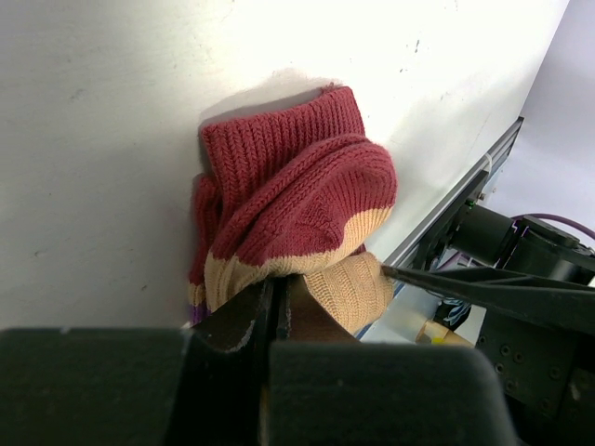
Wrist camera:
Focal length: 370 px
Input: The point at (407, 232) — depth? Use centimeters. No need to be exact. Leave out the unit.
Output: 34
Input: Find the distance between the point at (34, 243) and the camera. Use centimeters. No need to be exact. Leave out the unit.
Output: 8
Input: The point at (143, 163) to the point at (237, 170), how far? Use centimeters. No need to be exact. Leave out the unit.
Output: 3
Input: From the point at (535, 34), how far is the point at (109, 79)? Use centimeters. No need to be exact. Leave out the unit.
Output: 48
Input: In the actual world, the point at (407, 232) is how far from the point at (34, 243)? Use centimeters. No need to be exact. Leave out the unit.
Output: 31
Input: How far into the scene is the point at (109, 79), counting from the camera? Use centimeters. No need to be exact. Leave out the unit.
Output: 8
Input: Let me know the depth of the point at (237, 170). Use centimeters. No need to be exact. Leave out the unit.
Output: 11
